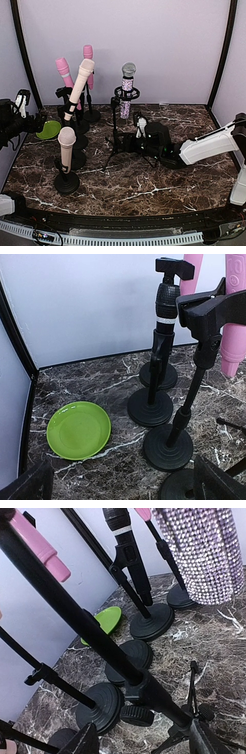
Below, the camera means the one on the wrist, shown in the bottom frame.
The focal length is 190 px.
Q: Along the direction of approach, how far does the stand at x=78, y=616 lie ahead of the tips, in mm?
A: 17 millimetres
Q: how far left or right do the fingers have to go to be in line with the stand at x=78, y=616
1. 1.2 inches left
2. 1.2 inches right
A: 1. 1.2 inches left
